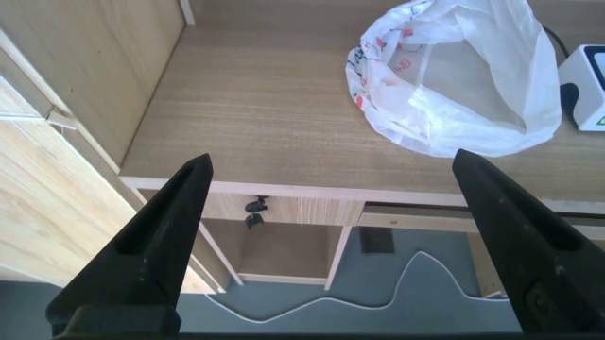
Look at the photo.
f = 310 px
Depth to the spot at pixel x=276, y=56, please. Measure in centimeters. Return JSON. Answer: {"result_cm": 51.3}
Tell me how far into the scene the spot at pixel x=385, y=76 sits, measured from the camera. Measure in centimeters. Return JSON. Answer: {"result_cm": 41.4}
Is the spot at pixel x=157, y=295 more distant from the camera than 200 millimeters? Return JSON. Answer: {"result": false}
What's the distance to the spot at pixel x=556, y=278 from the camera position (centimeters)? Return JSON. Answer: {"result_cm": 7.4}
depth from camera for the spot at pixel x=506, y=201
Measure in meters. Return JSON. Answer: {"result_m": 0.095}
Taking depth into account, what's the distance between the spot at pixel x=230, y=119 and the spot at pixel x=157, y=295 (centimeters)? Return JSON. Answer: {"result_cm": 37.8}
